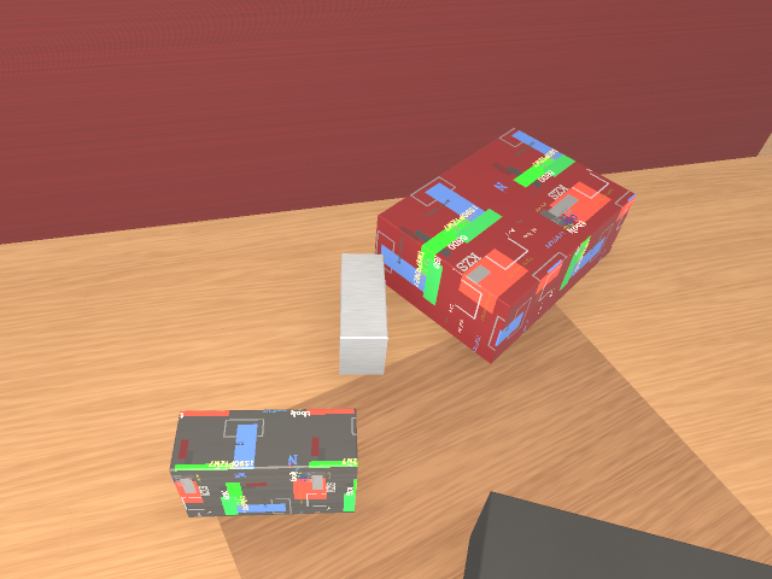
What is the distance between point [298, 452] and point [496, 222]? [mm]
234
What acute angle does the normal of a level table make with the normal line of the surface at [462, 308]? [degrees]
90
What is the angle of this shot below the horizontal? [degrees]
48
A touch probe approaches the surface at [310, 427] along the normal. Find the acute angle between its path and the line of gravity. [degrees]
0
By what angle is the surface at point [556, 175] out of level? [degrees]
0
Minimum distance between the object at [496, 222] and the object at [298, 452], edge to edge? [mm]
127
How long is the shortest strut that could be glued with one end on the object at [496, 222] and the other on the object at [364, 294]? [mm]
9
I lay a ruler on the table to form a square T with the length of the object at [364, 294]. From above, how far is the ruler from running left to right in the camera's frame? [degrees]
7
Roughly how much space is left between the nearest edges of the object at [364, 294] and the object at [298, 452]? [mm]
66
